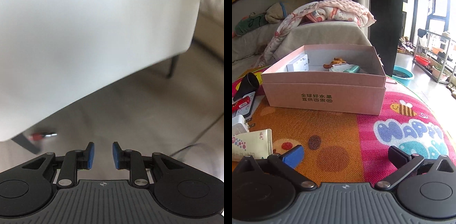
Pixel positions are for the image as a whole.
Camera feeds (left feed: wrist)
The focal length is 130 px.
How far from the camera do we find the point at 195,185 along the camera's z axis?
5.0 centimetres

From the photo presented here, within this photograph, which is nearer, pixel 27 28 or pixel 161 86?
pixel 27 28

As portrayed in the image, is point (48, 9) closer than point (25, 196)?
No

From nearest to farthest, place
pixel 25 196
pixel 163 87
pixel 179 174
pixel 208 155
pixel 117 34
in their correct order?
pixel 25 196 → pixel 179 174 → pixel 117 34 → pixel 208 155 → pixel 163 87

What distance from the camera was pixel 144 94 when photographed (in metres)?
0.603

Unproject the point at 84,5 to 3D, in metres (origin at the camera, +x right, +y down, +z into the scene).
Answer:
(-0.029, -0.126, 0.110)

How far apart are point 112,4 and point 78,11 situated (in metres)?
0.048

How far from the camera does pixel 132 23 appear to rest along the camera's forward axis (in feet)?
0.537

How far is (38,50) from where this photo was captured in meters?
0.123

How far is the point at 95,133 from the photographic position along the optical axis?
1.680ft

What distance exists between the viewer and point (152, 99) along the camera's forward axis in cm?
58.5

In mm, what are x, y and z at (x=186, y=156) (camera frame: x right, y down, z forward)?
(306, 177, 437)

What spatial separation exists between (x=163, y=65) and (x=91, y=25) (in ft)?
2.275

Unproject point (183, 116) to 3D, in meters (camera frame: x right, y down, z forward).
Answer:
(0.329, 0.020, 0.530)

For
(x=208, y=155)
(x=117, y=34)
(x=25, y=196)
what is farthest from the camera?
(x=208, y=155)

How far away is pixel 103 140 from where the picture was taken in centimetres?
49.5

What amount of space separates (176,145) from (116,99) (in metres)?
0.336

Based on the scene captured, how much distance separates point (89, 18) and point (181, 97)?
594 mm

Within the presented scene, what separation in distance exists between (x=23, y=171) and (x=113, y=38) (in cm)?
19.1

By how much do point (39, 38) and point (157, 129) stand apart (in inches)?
19.93

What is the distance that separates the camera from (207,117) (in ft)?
1.692

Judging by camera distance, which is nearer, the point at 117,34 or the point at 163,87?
the point at 117,34

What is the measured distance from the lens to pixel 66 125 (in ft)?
1.753
